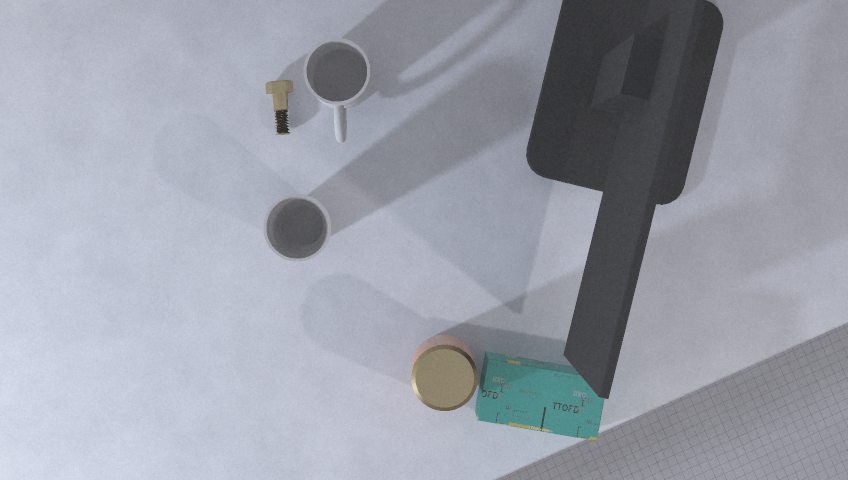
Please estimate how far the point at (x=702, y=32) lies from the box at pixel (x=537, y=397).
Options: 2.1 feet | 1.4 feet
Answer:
1.4 feet
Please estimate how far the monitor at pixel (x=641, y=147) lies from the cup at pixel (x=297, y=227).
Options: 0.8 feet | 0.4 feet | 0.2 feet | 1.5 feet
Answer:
1.5 feet
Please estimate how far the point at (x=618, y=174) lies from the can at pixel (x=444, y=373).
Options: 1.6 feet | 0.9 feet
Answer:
0.9 feet
